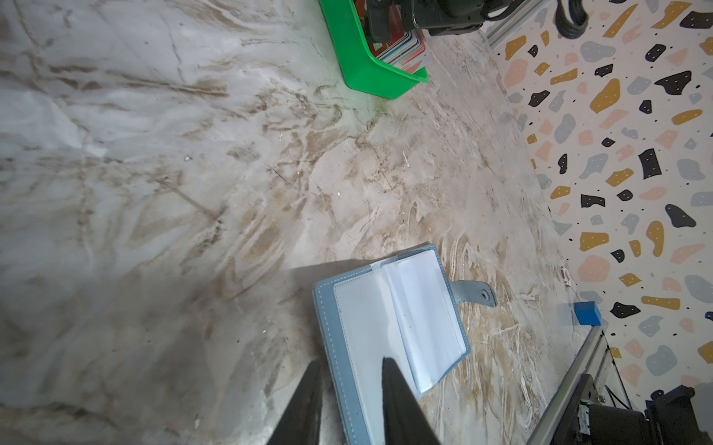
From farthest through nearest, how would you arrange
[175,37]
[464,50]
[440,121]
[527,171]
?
[527,171], [464,50], [440,121], [175,37]

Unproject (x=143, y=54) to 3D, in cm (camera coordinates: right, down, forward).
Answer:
(-11.8, -9.4, 14.2)

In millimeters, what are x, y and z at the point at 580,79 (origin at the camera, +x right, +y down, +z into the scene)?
(523, -327, 575)

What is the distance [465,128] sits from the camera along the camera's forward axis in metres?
0.40

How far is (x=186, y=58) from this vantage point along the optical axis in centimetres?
15.6

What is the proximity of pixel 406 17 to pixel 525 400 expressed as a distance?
38.8 centimetres

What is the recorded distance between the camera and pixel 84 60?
0.410 ft

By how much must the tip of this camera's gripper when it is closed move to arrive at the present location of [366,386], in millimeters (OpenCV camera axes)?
(9, 38, 57)

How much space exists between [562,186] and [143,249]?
0.79m

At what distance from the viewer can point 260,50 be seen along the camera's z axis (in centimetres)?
19.3

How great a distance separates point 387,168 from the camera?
24.9 cm

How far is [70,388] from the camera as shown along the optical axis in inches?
3.74

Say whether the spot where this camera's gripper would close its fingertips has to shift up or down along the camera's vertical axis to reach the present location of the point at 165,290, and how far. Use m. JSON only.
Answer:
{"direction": "up", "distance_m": 0.024}

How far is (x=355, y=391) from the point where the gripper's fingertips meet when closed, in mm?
61

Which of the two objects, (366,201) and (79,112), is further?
(366,201)

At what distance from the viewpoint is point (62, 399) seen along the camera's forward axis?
9.3 cm

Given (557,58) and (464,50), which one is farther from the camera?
(557,58)

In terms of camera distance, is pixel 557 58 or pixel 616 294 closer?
pixel 616 294

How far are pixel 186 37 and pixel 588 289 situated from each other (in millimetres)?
813

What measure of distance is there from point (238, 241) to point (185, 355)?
0.189 feet

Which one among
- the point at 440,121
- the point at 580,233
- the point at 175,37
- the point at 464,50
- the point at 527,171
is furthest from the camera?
the point at 580,233

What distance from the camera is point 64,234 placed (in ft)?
0.34

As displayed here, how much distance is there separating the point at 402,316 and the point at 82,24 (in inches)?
9.76

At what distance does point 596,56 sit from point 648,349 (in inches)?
23.48

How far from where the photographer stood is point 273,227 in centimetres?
16.1

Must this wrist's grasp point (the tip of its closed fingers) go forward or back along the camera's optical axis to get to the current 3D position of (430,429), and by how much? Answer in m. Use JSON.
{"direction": "back", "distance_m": 0.031}

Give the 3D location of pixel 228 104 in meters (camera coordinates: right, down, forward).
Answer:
(-0.082, -0.079, 0.165)
